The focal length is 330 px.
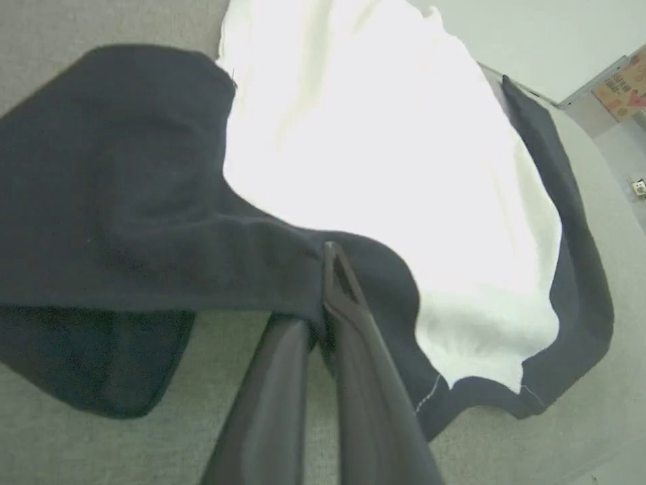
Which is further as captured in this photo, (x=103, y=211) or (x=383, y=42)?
(x=383, y=42)

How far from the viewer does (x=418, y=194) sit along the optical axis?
10.20 inches

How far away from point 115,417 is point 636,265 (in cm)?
55.7

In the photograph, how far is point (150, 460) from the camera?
5.07 inches

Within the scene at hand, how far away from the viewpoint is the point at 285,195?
19.5 centimetres

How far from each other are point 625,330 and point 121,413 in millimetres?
444

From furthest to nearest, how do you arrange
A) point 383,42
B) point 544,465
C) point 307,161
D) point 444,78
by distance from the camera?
point 444,78, point 383,42, point 544,465, point 307,161

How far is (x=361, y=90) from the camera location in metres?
0.265

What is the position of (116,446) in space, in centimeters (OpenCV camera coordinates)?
(-8.1, 8.0, 12.5)

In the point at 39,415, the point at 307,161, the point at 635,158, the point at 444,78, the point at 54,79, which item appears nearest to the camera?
the point at 39,415

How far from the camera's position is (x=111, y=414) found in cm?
12.5

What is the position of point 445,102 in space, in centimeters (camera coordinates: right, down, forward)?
(12.3, -14.1, 32.9)

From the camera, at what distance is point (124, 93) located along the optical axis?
154 millimetres

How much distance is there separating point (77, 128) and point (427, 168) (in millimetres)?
241

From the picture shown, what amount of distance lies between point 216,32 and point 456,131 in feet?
0.751

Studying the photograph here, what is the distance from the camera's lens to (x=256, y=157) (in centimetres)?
19.6

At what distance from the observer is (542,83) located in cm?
139.1

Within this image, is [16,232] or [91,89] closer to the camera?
[16,232]

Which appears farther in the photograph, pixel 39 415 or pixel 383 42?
pixel 383 42

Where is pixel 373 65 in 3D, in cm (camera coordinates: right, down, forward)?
(4.4, -15.7, 28.6)

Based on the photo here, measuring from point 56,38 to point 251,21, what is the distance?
12.8 centimetres

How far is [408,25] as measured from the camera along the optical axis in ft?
1.121

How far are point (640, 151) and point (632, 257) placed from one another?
2621 millimetres
